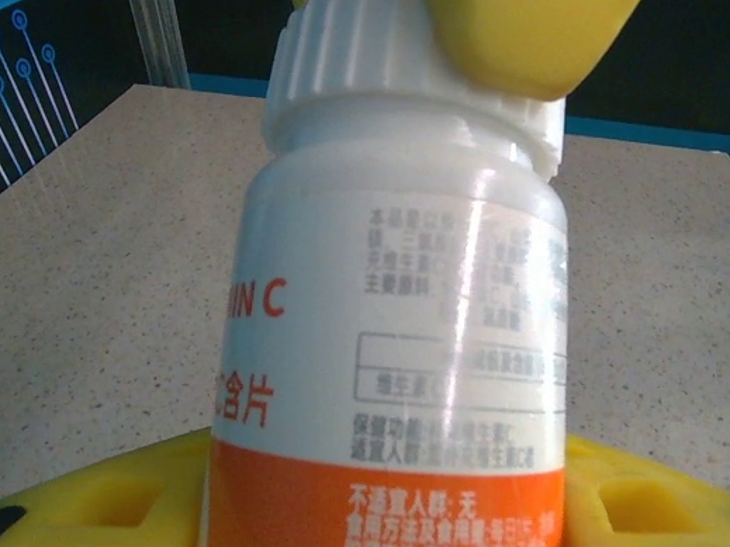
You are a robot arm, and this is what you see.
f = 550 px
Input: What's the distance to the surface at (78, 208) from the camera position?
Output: It's roughly 0.493 m from the lens.
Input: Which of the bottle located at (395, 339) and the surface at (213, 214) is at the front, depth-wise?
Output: The bottle located at (395, 339) is closest.
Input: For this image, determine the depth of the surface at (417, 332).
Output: The camera is 0.052 m from the surface at (417, 332).
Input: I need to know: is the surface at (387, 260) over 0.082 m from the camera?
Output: No.
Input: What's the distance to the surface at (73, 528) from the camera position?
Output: Somewhere near 0.062 m.
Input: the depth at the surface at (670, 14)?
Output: Roughly 0.554 m from the viewpoint.
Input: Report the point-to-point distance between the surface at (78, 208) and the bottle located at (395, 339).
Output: 0.518 m or so.
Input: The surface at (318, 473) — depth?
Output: Looks like 0.051 m.
